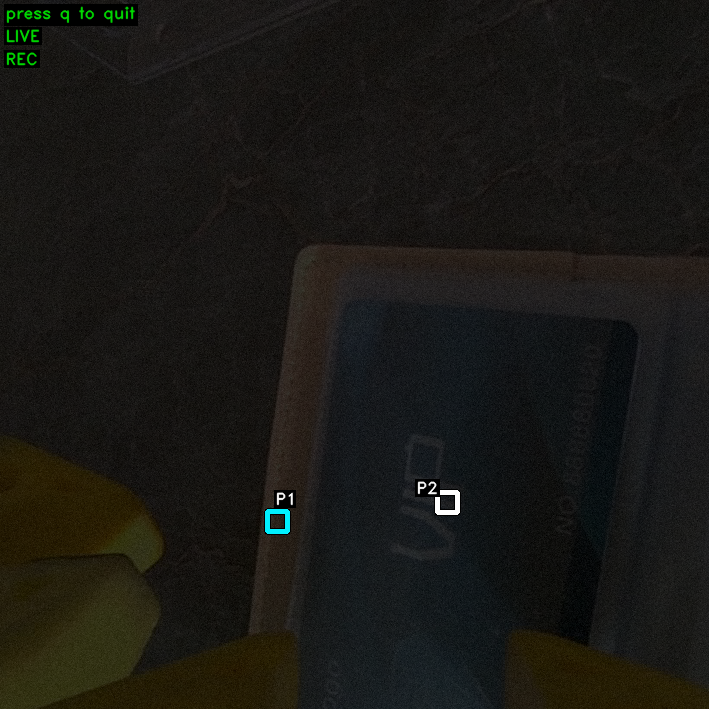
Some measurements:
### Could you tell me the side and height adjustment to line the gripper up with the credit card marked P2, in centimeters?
right by 0.7 centimetres and up by 1.2 centimetres

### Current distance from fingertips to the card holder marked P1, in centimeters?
approx. 6.1 centimetres

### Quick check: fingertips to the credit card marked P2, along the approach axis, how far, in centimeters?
approx. 2.2 centimetres

